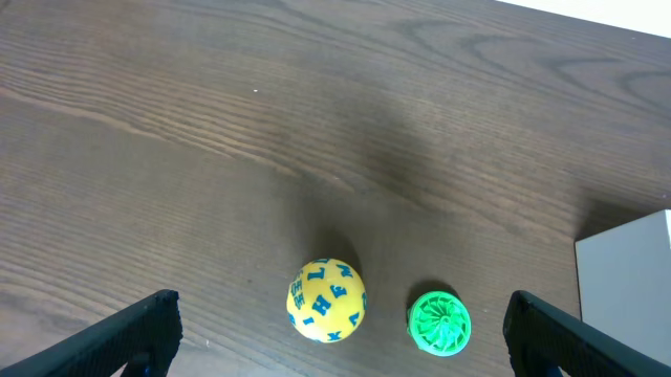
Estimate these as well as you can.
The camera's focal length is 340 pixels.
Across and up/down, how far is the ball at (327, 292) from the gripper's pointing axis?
0.7cm left, 10.9cm down.

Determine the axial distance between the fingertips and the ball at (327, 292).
Approx. 12.3cm.

